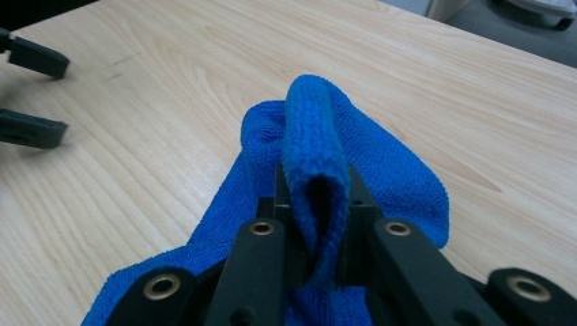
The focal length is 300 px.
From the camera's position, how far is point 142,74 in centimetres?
28.7

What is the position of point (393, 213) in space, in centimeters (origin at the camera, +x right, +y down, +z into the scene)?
(5.3, 2.6, 14.9)

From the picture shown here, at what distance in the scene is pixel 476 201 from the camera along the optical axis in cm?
19.6

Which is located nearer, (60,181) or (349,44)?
(60,181)

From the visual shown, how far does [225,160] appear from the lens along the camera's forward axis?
0.220 meters

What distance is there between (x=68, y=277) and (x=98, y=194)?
5.6cm

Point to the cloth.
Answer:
(316,146)

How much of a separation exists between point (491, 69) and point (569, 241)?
6.81 inches

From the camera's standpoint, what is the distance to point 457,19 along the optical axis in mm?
1447

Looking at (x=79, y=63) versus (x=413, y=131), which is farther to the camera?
(x=79, y=63)

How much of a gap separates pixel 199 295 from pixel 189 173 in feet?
0.540

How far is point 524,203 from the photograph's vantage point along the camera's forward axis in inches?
7.66

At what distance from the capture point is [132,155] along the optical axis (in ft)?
0.738

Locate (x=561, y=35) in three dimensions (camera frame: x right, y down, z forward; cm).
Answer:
(124.1, -57.6, 133.7)

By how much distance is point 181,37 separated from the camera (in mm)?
326

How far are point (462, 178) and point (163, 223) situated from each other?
0.205 metres

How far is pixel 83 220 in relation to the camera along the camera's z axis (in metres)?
0.192

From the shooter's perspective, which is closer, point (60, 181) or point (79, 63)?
point (60, 181)
